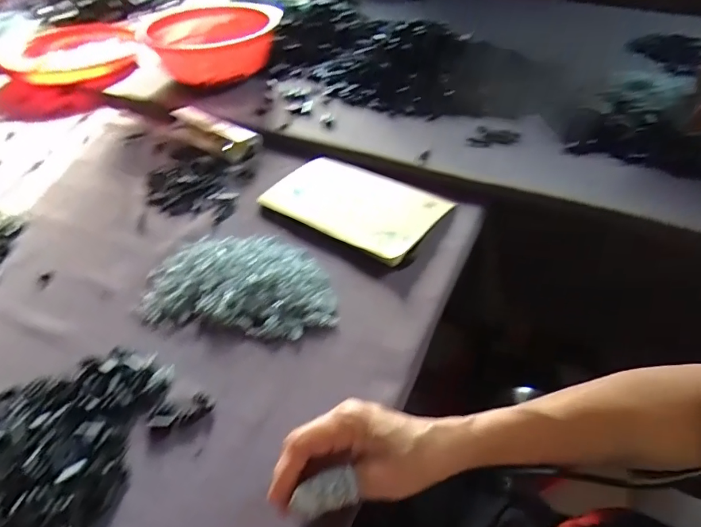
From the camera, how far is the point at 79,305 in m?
0.471

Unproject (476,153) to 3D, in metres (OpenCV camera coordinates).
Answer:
(0.185, -0.161, 0.667)

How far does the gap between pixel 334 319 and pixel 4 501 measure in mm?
281

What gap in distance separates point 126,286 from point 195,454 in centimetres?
21.6

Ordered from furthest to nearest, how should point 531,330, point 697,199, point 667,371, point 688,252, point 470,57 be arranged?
point 531,330 > point 470,57 > point 697,199 > point 688,252 > point 667,371

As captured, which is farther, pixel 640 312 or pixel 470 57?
pixel 470 57

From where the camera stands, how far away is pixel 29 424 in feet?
1.153

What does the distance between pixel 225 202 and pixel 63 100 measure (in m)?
0.463

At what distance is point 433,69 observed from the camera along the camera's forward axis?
74.2 cm

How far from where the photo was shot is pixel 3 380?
15.87 inches

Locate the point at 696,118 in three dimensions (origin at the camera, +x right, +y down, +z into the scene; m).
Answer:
(0.457, -0.192, 0.602)

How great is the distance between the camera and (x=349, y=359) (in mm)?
422

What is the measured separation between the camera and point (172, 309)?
17.84 inches

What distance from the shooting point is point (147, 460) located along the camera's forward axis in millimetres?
349

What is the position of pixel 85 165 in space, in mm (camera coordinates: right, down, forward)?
(-392, -144, 672)

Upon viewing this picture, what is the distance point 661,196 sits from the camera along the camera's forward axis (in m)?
0.596

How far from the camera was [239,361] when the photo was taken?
0.413m

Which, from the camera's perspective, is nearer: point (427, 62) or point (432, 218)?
point (432, 218)

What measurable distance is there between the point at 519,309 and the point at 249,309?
1.728 feet

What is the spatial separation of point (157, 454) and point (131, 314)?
0.532 ft

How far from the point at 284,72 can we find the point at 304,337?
0.616 meters

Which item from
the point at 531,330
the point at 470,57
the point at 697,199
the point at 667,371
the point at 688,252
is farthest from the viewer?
the point at 531,330

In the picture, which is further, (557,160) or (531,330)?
(531,330)
